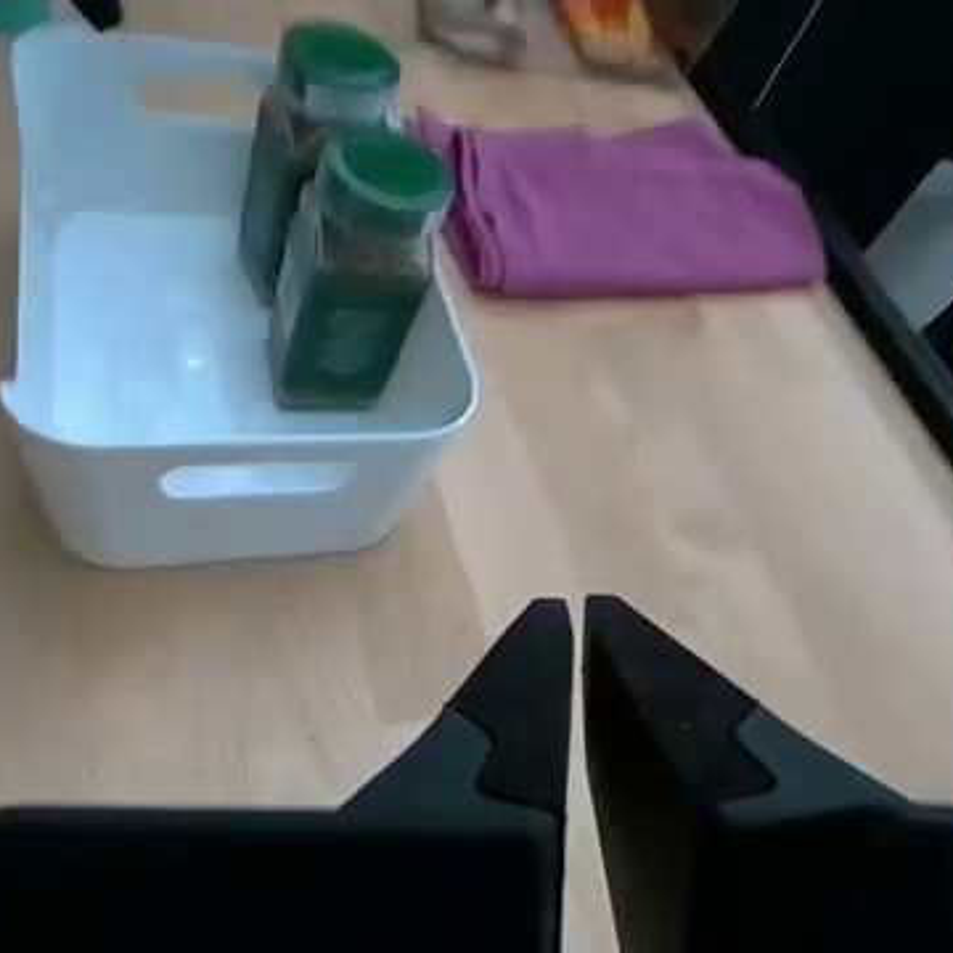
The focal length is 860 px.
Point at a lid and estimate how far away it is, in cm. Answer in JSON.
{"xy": [387, 186], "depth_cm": 27.5}
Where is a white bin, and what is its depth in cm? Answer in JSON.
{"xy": [186, 475], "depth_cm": 25.1}
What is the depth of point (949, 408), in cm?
47.4
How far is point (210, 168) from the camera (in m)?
0.37
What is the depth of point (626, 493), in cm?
38.4
